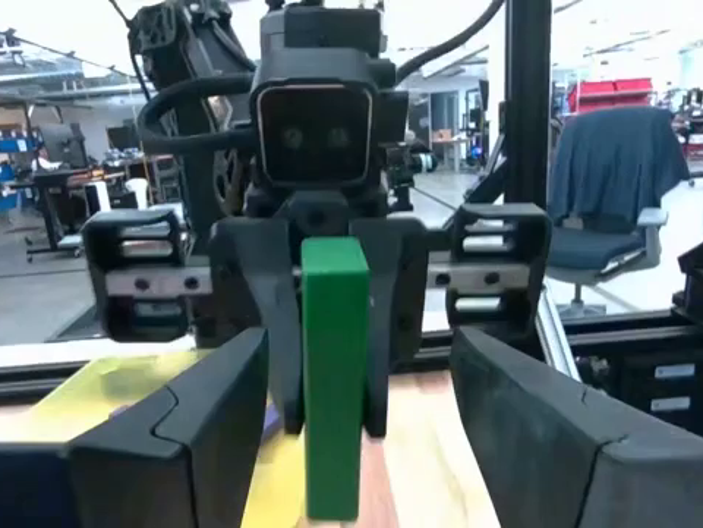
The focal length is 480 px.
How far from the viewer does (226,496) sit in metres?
0.07

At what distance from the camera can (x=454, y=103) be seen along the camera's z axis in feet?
14.17

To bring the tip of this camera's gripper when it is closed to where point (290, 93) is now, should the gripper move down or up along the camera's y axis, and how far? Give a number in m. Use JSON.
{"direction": "up", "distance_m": 0.084}

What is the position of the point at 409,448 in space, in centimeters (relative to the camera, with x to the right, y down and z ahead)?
(5.2, 16.8, 43.5)

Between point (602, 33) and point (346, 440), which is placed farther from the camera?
point (602, 33)

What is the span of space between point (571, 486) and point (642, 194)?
2628 mm

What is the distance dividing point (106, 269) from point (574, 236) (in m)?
2.65

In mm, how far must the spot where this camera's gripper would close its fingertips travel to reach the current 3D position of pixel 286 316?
45

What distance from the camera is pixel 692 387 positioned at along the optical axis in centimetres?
59.7

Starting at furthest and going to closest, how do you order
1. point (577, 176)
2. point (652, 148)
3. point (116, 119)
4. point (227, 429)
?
point (116, 119), point (577, 176), point (652, 148), point (227, 429)

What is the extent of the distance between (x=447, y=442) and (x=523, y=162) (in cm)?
29.4

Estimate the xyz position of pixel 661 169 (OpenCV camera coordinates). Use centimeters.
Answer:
(142.4, -43.5, 226.4)

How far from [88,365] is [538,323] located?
48.9cm

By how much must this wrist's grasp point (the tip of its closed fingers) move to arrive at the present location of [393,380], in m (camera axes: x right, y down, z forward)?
(0.045, 0.116, 0.448)

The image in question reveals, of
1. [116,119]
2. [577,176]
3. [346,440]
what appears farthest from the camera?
[116,119]

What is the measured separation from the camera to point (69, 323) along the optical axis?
3.05m

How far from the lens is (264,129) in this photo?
184mm

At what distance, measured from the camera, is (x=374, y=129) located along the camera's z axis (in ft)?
0.61

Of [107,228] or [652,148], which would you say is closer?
[107,228]

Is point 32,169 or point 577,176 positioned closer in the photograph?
point 577,176

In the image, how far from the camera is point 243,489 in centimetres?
8.4

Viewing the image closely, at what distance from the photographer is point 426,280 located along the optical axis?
0.635ft

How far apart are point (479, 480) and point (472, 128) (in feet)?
14.03

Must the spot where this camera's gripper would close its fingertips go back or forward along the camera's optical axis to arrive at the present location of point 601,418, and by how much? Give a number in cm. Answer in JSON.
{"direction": "back", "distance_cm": 4.1}

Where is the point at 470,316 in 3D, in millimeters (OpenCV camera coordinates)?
(53, 23, 215)

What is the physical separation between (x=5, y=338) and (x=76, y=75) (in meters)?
3.00

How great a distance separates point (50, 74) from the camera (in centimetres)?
454.5
